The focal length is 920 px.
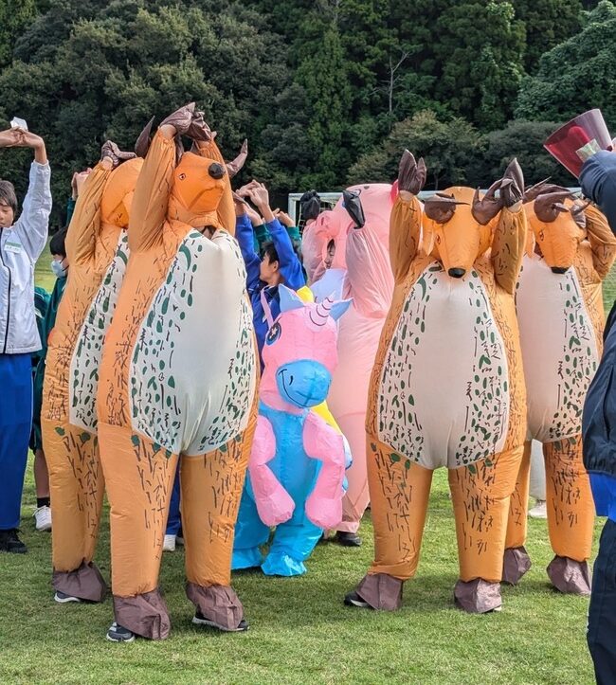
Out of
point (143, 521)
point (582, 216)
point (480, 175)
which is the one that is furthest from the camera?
point (480, 175)

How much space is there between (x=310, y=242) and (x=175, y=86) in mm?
23623

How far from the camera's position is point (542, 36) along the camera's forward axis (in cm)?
3025

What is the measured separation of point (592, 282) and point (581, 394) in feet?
1.74

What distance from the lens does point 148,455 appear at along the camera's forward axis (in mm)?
3312

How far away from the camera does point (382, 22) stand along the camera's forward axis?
31.1 meters

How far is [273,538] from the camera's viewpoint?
4.88m

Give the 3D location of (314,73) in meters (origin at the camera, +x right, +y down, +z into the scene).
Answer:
(0.20, -8.70, 29.67)

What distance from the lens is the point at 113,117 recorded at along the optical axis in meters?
28.3

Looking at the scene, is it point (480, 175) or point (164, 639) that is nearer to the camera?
point (164, 639)

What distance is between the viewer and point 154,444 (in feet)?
10.9

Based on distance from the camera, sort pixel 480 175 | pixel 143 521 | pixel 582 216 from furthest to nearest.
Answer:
1. pixel 480 175
2. pixel 582 216
3. pixel 143 521

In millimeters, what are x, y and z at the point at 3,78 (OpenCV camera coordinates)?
(-9543, -8281, 28766)

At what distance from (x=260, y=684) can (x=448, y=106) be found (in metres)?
28.0

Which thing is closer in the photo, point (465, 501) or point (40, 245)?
point (465, 501)

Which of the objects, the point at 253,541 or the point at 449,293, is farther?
the point at 253,541

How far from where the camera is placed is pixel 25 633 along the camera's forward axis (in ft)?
11.5

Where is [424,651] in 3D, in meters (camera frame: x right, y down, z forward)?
(0.43, 1.15, 3.41)

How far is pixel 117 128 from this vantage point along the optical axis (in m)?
28.0

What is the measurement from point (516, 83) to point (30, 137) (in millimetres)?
26239

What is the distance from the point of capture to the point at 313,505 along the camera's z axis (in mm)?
4289

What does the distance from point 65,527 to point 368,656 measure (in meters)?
1.36

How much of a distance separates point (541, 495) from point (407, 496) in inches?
61.3
